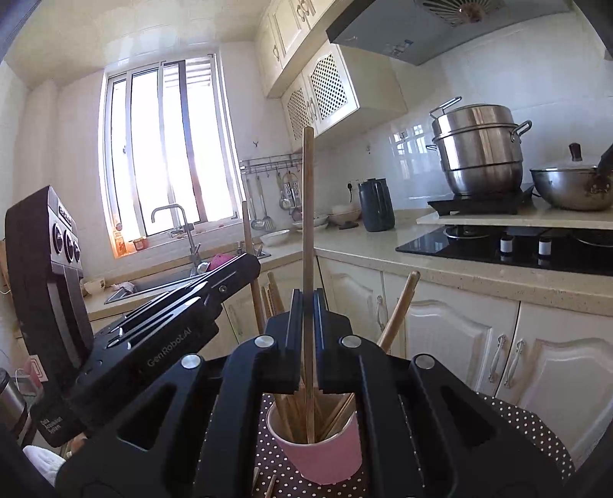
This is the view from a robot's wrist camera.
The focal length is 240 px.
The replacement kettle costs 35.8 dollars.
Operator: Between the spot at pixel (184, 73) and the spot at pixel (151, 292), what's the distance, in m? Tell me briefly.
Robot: It's about 1.51 metres.
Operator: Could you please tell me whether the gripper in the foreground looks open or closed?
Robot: The gripper looks partly open, with a gap between its fingertips.
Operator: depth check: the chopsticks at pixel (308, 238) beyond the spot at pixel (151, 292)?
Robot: no
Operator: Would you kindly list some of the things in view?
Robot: Cabinets, window, sink, faucet, kettle, pots, stove, range hood, wooden sticks, pink container, robot arm
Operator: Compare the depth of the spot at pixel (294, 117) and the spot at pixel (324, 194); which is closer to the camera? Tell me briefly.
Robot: The nearer one is the spot at pixel (294, 117).
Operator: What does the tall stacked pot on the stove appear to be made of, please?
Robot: It appears to be made of shiny stainless steel.
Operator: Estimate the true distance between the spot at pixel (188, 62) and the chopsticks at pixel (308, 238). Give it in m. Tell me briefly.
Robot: I get 1.95 metres.
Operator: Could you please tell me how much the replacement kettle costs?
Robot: 35.8 dollars
